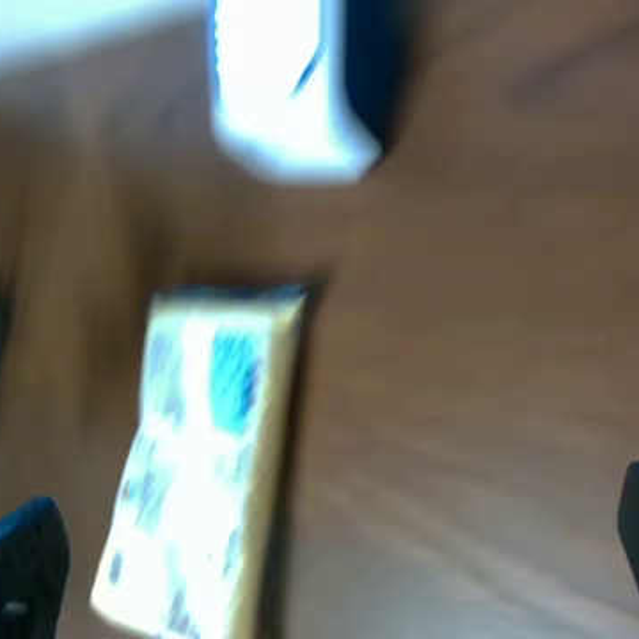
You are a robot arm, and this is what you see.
how far forward along the tool axis is the white barcode scanner relative to the finger tips
I need it in cm. Just the number.
Answer:
24.3
For the fingers to point straight at the white barcode scanner, how much horizontal and vertical travel is needed, in cm? Just the number. Use signs: + is left and down.
Answer:
1.0, -7.2
